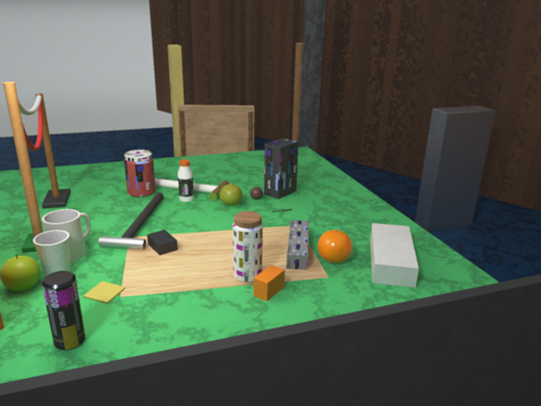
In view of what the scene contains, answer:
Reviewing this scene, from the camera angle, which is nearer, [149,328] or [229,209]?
[149,328]

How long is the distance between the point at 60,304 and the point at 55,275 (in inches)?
2.04

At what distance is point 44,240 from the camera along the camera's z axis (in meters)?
1.03

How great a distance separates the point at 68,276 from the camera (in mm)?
799

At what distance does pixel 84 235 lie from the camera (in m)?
1.16

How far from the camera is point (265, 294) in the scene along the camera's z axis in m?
0.97

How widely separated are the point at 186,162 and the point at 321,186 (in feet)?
1.51

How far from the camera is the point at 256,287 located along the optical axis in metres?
0.98

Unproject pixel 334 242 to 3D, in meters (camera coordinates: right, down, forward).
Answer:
(0.146, 0.090, 1.083)

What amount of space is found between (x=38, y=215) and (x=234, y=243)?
0.50 metres

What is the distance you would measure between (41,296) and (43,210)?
458mm

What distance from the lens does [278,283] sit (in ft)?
3.26

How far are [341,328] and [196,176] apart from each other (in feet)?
3.53

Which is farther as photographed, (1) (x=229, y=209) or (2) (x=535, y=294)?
(1) (x=229, y=209)

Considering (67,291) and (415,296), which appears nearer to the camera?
(67,291)

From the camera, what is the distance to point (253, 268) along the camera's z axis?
1.02m

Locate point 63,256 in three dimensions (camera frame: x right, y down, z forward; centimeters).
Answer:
(-44.2, 11.5, 101.4)

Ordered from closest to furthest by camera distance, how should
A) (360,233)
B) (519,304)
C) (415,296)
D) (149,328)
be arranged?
1. (519,304)
2. (149,328)
3. (415,296)
4. (360,233)

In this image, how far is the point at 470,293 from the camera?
0.74 metres

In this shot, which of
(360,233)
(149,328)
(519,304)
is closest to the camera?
(519,304)

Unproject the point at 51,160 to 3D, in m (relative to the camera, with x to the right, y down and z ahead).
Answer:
(-0.633, -0.124, 1.369)

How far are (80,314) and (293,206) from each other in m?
0.74

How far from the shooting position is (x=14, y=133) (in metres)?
1.05
